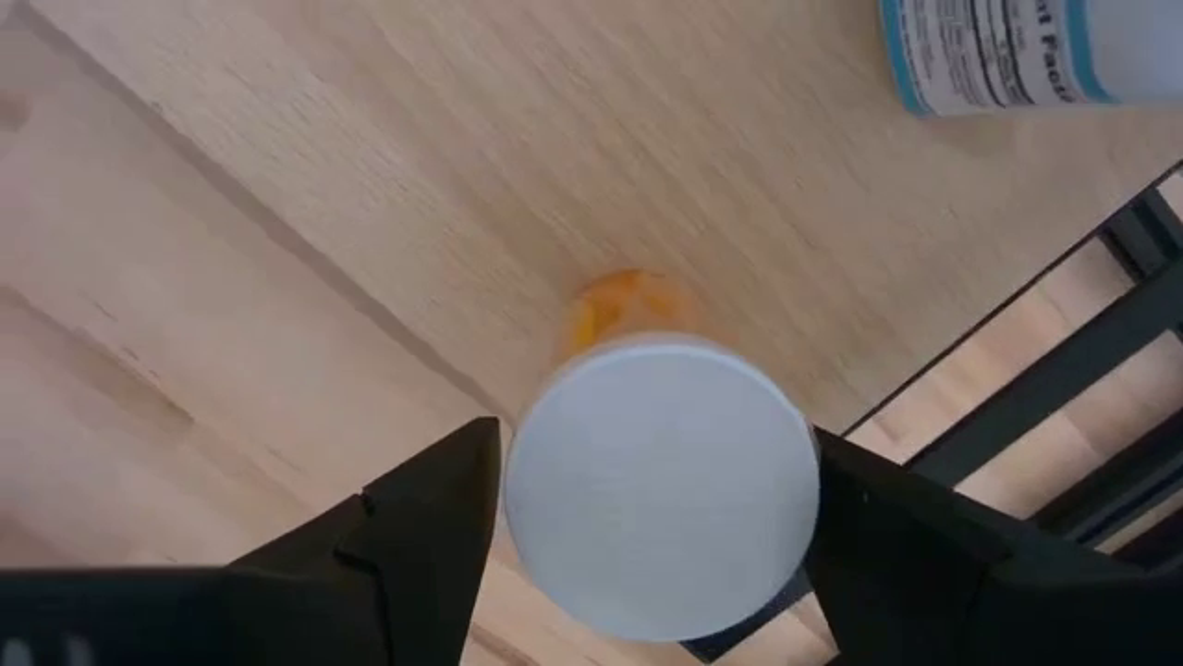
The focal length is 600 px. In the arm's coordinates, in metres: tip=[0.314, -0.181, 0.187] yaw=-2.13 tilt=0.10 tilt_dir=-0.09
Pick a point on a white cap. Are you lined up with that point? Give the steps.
White cap: pixel (664, 483)
Where the gripper would land: (643, 438)
Offset right in the picture ≈ 0.002 m
Offset up in the picture ≈ 0.007 m (as if seen from straight overhead; perspective puts the point's pixel below the landing spot)
Picture right, in the arm's axes = (cos(yaw), sin(yaw)) = (cos(-2.13), sin(-2.13)) = (-0.531, -0.848)
Picture up, in the arm's axes = (-sin(yaw), cos(yaw)) = (0.848, -0.531)
Move = offset right · picture right + offset up · picture up = 0.002 · (-0.531, -0.848) + 0.007 · (0.848, -0.531) = (0.005, -0.005) m
Target = tip + move = (0.314, -0.181) + (0.005, -0.005) = (0.319, -0.186) m
Distance to move = √(0.005² + (-0.005)²) = 0.007 m
Lined up (within 0.02 m)? 0.007 < 0.02, so yes
